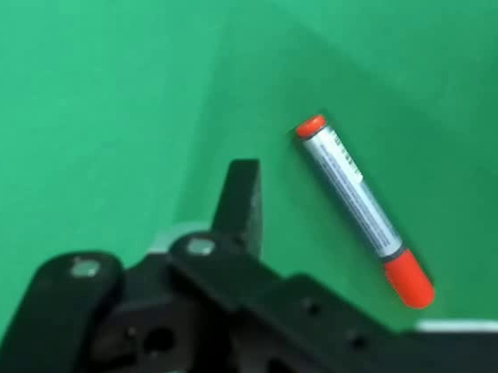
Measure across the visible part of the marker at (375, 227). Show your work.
Real size ≈ 12.7 cm
Edge pixels: (307, 119), (424, 305)
Size in pixels = √((424 − 307)² + (305 − 119)²) = 220 px
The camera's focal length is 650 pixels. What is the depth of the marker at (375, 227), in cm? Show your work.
Depth = focal length × real size / size in pixels = 650 × 12.7 / 220 = 37.5 cm
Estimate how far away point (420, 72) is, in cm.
37.2
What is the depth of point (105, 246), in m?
0.36
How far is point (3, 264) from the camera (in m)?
0.35
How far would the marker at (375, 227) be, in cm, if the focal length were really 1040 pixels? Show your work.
Depth = focal length × real size / size in pixels = 1040 × 12.7 / 220 = 60.0 cm
